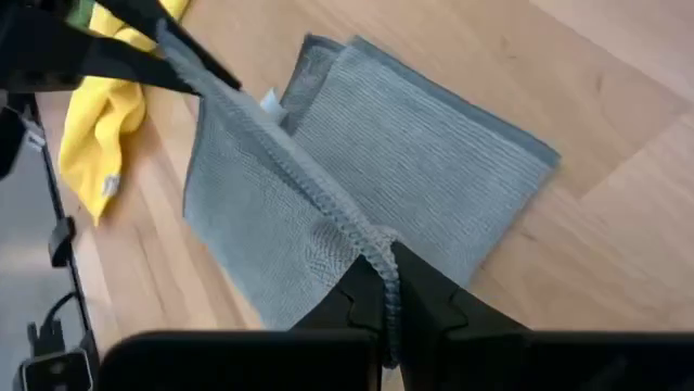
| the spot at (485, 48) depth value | 157 mm |
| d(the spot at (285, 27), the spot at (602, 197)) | 194 mm |
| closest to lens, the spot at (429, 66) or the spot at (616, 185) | the spot at (616, 185) |
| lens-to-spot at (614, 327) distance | 124 mm |
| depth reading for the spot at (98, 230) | 312 mm |
